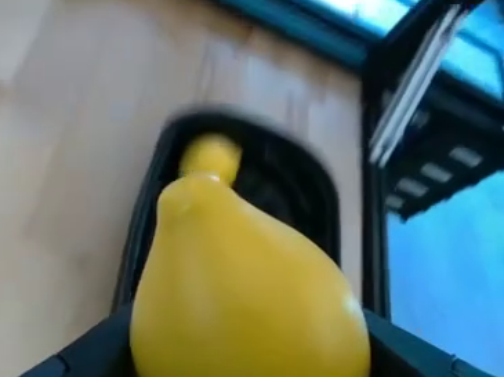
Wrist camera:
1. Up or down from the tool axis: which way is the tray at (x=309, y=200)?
down
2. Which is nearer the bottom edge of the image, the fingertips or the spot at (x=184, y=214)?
the fingertips
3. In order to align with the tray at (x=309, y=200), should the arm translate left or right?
right
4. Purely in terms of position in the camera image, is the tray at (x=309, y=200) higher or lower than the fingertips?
higher
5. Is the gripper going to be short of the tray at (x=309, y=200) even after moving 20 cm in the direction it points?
yep
